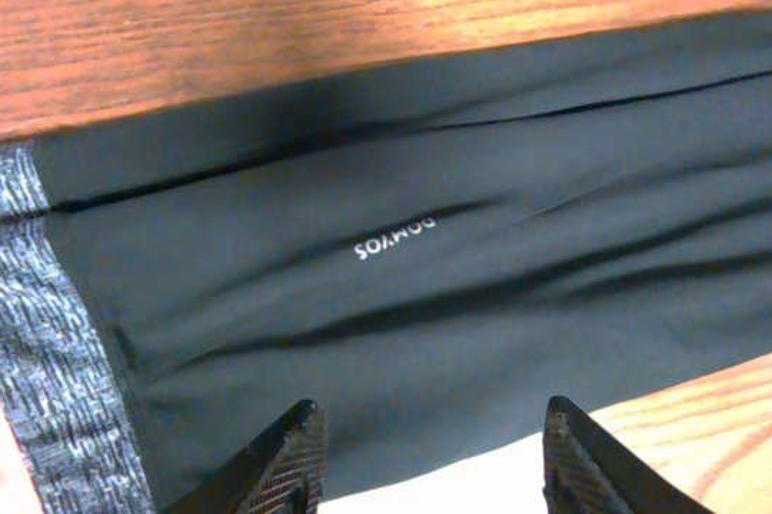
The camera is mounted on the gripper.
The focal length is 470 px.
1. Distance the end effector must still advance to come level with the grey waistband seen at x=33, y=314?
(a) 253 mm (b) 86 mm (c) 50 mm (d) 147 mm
(b)
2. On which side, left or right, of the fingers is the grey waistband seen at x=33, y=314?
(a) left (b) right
(a)
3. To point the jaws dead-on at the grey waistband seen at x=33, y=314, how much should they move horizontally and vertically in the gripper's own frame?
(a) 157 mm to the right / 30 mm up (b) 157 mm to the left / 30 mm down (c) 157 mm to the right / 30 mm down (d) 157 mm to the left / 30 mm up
(b)
